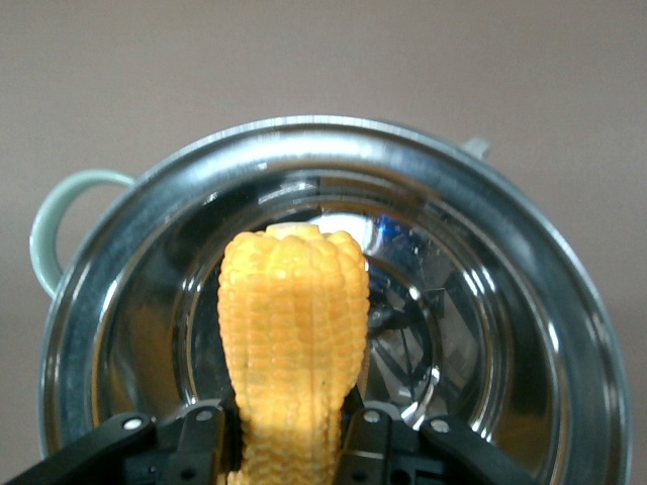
The actual distance between point (73, 144) and point (546, 201) is close to 14.4 inches.
Looking at point (225, 83) and point (140, 183), the one further back is point (225, 83).
Looking at point (546, 201) and point (414, 178), the one further back is point (546, 201).
Point (597, 186) is at a depth of 10.4 inches.
The range from the camera to point (621, 199) is 10.3 inches.
Measured from the camera, point (73, 144) is 12.5 inches away.
Between point (621, 199) and point (225, 83), the distance is 11.6 inches.
